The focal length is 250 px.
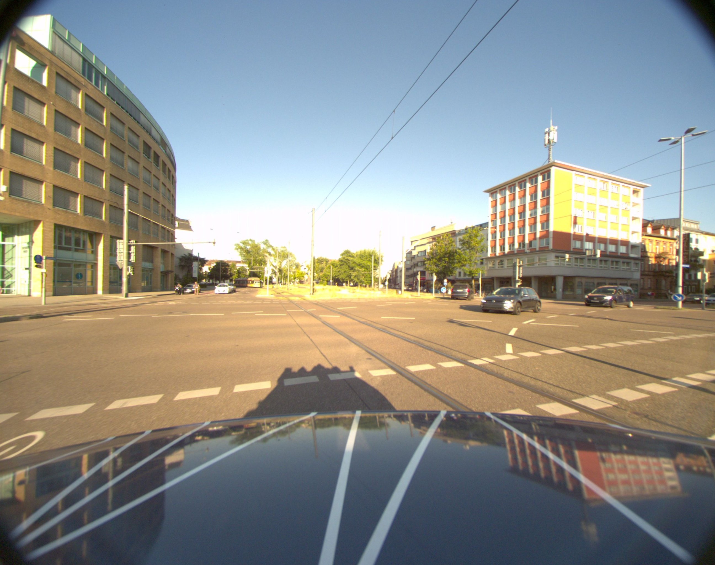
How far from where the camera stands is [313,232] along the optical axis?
3212cm

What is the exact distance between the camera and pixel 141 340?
7.21 meters

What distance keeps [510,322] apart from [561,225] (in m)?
43.1

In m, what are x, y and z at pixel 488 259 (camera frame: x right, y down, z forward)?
(27.61, -5.52, 53.58)

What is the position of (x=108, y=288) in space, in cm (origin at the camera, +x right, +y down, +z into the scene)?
(-2859, 41, 2863)

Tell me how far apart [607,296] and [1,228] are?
53742 mm

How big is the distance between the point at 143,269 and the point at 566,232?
68.7 m

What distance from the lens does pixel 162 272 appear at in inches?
1580

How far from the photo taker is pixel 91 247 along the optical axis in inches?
1200

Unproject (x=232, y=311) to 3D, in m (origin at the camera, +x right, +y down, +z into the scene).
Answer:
(-7.22, 1.48, 14.39)

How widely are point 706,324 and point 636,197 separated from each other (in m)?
58.5

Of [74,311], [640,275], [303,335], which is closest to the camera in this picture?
[303,335]

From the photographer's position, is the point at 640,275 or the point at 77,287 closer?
the point at 77,287

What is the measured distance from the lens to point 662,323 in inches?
481

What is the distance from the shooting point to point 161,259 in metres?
42.1

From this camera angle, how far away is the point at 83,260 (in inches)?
1037

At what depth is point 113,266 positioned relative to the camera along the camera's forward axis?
99.3ft

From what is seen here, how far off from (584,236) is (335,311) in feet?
170

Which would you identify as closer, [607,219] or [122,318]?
[122,318]

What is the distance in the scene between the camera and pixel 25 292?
23757 millimetres

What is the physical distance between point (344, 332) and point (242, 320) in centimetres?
532

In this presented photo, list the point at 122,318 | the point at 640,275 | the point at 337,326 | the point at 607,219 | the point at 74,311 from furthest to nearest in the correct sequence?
the point at 640,275 → the point at 607,219 → the point at 74,311 → the point at 122,318 → the point at 337,326
